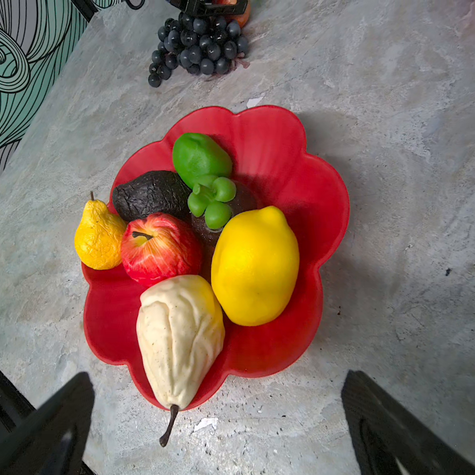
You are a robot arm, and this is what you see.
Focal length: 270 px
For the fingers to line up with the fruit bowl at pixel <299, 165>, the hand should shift 6.9 cm right.
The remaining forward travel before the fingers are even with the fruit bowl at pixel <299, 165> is 15.5 cm.
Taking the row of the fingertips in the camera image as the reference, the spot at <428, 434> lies below it.
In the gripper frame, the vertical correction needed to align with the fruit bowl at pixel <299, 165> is 3.6 cm up.
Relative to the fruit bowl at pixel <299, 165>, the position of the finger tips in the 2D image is lower.
